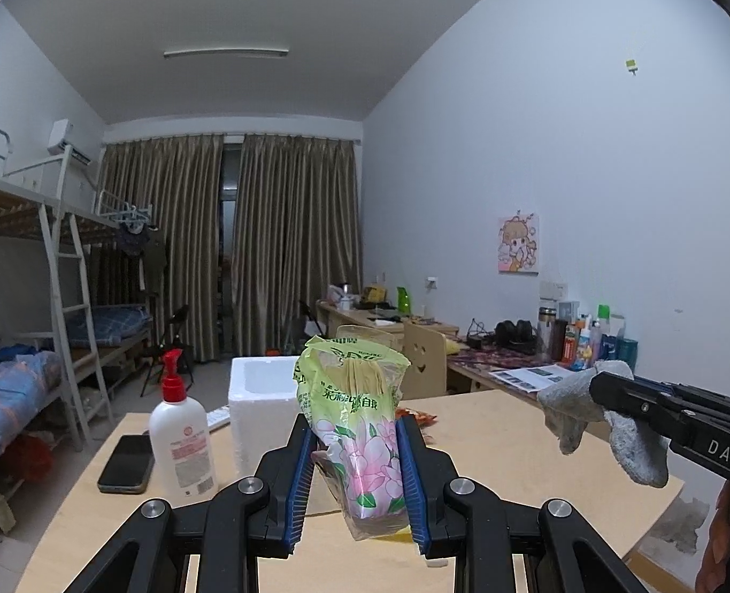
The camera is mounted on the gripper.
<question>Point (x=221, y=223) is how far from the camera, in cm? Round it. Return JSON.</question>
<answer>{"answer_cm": 358}</answer>
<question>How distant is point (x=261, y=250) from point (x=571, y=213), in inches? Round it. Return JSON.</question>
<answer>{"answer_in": 124}</answer>
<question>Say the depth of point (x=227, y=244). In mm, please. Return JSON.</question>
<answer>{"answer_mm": 3661}</answer>
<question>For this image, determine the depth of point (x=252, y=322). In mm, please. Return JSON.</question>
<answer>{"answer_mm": 3606}</answer>
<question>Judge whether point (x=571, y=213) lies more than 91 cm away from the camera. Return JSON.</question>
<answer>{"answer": true}</answer>
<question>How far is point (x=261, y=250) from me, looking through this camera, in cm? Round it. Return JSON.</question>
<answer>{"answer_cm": 358}</answer>
